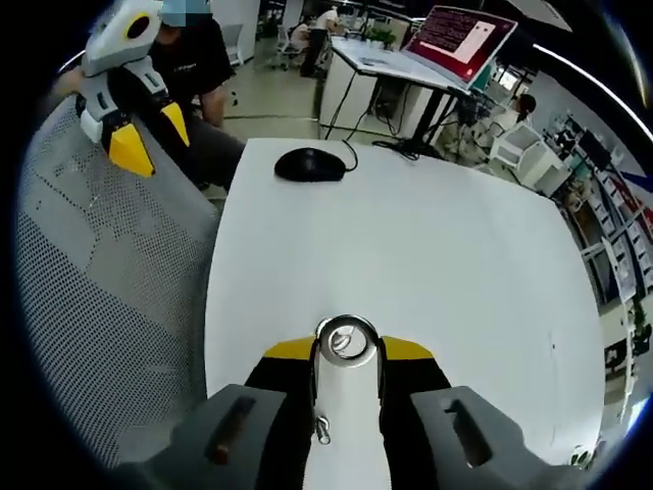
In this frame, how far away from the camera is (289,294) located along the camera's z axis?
234 millimetres

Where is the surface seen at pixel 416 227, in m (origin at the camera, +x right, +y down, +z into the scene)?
(0.116, -0.025, 0.322)

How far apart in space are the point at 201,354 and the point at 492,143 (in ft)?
7.704

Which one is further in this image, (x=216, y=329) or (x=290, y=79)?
(x=290, y=79)

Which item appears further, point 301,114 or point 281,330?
point 301,114

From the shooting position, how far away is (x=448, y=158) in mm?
2003

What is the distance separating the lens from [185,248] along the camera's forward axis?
0.709ft

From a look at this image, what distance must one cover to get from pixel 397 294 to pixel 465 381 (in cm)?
15.9

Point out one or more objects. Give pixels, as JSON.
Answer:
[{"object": "flat metal washer", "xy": [347, 340]}, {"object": "grey mesh chair", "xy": [102, 306]}]

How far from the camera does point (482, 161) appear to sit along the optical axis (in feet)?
6.382

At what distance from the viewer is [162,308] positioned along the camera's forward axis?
16.7 cm

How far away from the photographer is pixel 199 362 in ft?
0.638

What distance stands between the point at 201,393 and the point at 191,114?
2.573ft

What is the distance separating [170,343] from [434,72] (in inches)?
27.16

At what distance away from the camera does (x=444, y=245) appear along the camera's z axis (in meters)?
0.315

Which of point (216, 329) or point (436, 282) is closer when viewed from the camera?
point (216, 329)

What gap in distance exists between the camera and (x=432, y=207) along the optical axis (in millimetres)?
355

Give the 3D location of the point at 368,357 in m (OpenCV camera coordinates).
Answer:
(0.017, 0.072, 0.122)
